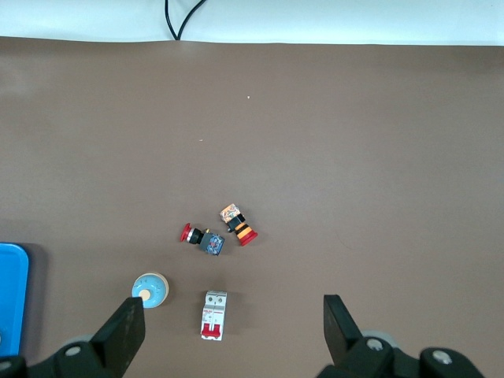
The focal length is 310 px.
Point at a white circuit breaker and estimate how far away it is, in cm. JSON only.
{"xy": [214, 310], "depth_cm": 51.6}
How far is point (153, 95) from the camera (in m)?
0.603
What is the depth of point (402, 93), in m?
0.617
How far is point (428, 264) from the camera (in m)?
0.590
